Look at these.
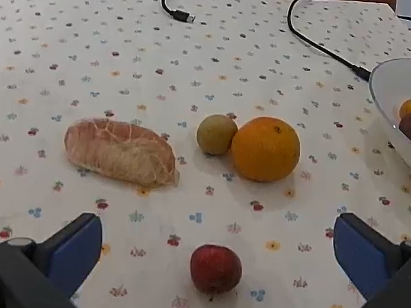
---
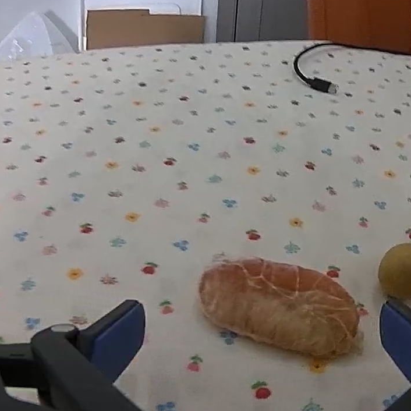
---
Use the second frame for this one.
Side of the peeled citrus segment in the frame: right.
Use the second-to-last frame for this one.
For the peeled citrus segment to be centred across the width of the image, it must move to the right.
